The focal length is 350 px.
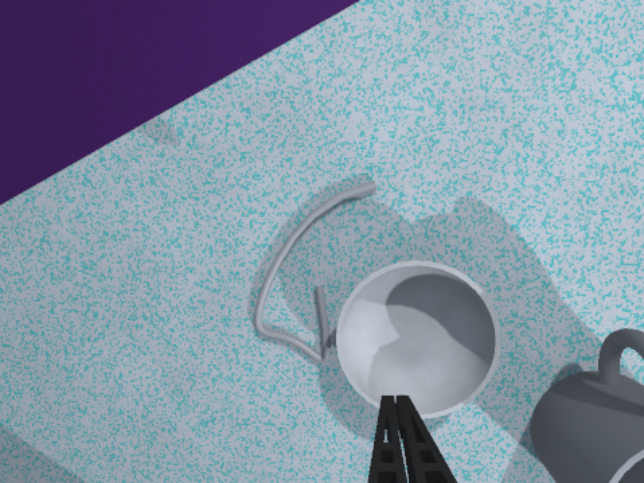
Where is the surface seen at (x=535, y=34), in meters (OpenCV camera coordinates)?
(0.127, -0.120, 0.216)

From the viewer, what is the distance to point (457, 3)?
0.225m

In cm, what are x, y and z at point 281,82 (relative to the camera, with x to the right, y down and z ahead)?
(-2.5, -9.9, 24.4)

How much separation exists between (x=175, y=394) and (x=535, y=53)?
327 millimetres

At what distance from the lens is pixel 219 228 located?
251 millimetres

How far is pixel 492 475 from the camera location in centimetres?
21.3

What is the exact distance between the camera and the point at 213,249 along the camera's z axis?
252 mm

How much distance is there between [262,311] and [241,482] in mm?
131

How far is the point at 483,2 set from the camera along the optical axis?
222mm

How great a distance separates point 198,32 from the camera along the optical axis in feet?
3.952

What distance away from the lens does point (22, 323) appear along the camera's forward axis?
28.0cm

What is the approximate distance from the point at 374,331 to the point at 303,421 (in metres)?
0.084

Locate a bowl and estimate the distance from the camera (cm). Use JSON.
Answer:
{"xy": [418, 337], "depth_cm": 22.1}

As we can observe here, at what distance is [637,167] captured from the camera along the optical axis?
8.00 inches
